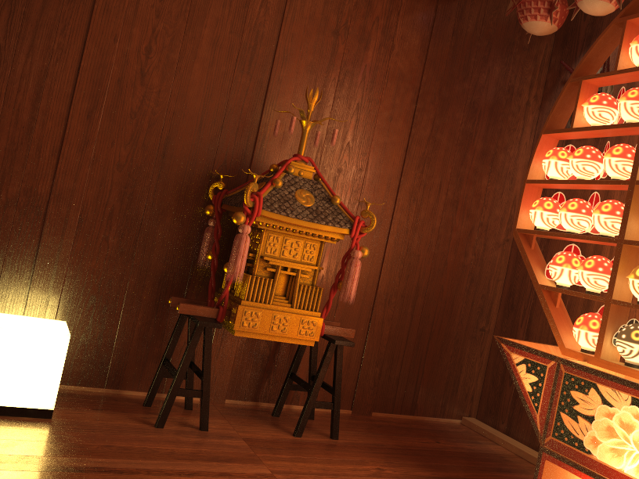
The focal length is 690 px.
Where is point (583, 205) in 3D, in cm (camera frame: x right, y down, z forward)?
(105, -14, 268)

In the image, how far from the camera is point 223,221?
3.29 metres

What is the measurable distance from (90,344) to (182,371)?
554 mm

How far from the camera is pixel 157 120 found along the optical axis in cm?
314

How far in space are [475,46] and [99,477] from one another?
283 cm

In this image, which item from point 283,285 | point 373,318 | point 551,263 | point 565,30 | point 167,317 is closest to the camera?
point 551,263

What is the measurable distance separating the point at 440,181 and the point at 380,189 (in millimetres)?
373

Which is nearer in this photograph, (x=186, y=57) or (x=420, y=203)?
(x=186, y=57)

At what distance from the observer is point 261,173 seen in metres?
3.34

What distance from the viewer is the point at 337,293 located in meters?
3.55

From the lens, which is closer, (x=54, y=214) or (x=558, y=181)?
(x=558, y=181)

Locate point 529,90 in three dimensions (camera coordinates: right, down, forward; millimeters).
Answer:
(1218, -866, 3920)

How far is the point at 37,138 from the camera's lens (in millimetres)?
2970

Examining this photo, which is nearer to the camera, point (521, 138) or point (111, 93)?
point (111, 93)

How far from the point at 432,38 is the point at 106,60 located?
1.65 m

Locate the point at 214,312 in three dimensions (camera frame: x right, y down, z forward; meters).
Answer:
(-0.43, 0.30, 2.89)

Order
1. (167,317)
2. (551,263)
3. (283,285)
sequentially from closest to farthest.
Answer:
(551,263) → (283,285) → (167,317)

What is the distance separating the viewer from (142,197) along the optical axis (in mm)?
3148

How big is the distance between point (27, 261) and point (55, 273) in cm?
12

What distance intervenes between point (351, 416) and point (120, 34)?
2127mm

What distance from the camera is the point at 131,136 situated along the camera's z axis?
3.11 meters

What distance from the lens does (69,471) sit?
220cm

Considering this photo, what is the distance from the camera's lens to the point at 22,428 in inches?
98.6
